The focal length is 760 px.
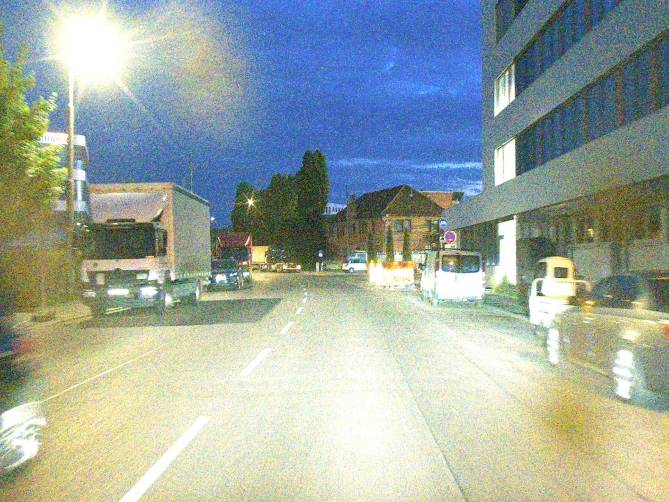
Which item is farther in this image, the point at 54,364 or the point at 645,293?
the point at 645,293

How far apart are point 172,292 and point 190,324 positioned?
363 centimetres

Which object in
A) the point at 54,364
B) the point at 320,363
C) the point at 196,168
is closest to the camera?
the point at 54,364

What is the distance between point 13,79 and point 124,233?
835 centimetres

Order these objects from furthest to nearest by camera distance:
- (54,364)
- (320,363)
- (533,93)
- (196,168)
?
(196,168) → (533,93) → (320,363) → (54,364)

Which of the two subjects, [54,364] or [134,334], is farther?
[134,334]

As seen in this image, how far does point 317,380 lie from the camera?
10148 millimetres

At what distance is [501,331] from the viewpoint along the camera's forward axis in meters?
17.9

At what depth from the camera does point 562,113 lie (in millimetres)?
27973

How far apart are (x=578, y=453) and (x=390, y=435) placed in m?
1.62

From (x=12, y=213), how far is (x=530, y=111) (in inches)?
801

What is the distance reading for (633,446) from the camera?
6465 mm

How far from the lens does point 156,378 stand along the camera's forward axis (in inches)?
419

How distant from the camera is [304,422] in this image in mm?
7479

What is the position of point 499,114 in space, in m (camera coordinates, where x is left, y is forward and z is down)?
(-8.56, 39.30, -6.72)

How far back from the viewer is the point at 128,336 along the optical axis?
689 inches

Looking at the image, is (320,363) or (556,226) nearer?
(320,363)

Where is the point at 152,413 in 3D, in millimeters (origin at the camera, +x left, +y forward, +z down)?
(1897, 8070, 1616)

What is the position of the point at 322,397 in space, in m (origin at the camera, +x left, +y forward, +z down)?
(0.14, 8.84, 1.62)

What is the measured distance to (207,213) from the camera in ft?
100

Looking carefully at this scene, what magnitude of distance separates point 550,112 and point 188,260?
14.6 metres

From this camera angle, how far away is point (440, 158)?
3861 cm

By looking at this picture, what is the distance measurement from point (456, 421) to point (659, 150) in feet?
46.9
